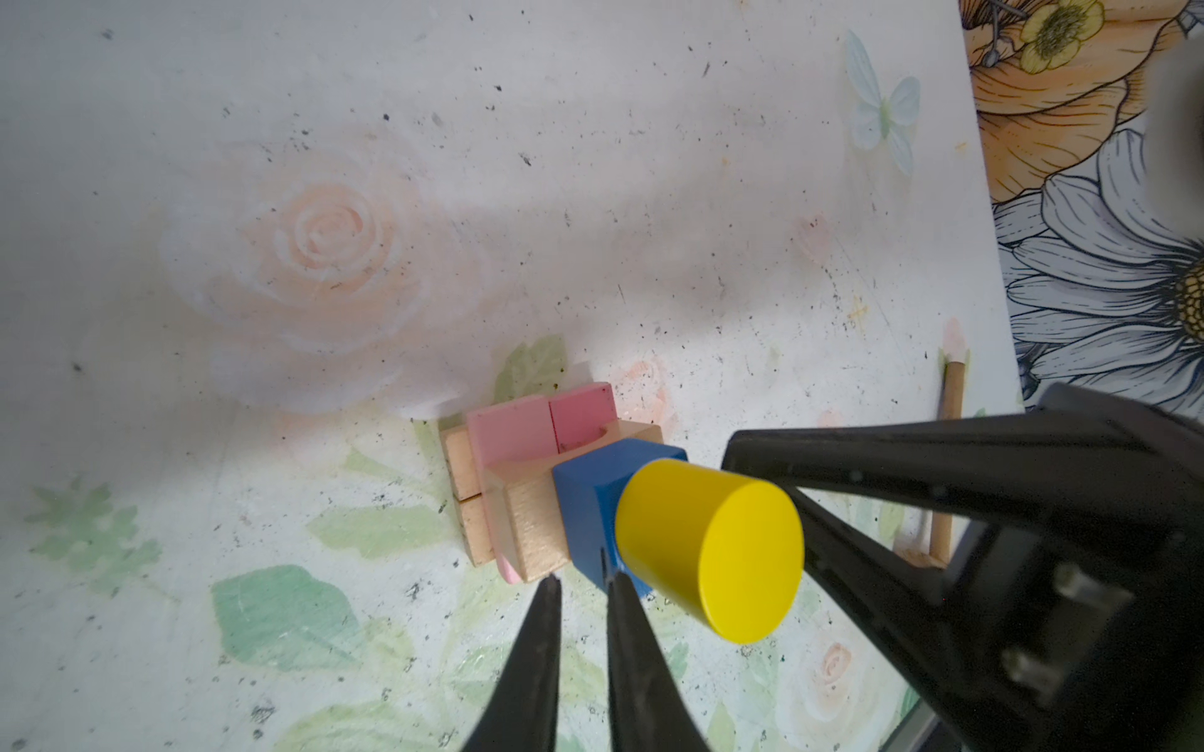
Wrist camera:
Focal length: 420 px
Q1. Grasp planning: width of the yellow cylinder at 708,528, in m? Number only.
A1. 0.028

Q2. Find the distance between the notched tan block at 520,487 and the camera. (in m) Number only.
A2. 0.125

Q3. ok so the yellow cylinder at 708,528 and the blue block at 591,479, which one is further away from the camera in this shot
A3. blue block

